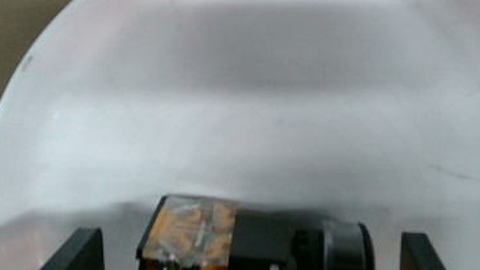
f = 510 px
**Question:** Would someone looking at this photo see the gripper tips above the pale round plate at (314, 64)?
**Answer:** no

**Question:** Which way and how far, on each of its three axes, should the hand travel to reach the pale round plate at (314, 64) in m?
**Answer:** right by 0.019 metres, up by 0.058 metres, forward by 0.001 metres

